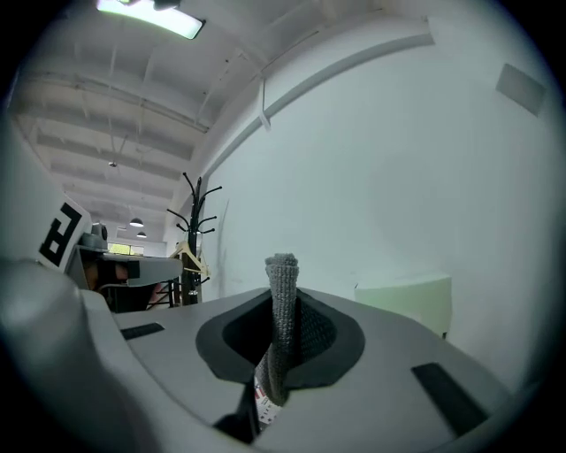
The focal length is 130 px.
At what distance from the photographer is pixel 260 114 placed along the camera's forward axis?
2.650 ft

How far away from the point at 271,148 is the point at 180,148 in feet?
10.920

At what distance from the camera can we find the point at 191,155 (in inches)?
105.47

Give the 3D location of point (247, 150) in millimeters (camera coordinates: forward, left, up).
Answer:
(936, 274, 563)

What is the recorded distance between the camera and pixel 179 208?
2304 mm

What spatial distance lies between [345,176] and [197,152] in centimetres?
280.2

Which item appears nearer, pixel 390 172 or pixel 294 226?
pixel 390 172

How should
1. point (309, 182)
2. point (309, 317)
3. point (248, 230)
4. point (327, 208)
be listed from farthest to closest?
point (248, 230), point (309, 182), point (327, 208), point (309, 317)

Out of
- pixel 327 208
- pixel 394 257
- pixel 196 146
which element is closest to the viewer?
pixel 394 257

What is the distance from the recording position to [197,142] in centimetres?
245.9

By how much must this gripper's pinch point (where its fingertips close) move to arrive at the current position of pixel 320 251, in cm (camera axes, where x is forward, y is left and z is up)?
(35.9, -14.1, -4.5)

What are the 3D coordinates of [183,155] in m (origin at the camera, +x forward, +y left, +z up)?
(2.658, 2.459, 1.709)

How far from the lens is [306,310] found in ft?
0.257

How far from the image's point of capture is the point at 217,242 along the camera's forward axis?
1.014 meters

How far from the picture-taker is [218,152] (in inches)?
47.87

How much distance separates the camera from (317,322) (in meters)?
0.068

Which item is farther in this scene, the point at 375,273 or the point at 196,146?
the point at 196,146

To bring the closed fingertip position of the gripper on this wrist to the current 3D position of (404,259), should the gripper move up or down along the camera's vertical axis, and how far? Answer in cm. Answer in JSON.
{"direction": "down", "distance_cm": 4.6}

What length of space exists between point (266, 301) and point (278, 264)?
1.03 inches

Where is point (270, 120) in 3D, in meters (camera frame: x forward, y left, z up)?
(0.822, 0.092, 0.743)

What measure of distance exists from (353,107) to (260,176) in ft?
1.965

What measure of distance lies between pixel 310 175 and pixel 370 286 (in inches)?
18.19

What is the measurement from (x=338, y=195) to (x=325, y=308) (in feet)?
1.463

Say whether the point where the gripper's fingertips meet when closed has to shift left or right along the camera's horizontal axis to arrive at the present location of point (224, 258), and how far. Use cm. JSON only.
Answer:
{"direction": "left", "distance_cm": 41.4}

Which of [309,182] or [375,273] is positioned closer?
[375,273]

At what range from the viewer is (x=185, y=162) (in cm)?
281.2

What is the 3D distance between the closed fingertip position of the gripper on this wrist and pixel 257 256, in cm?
59.3
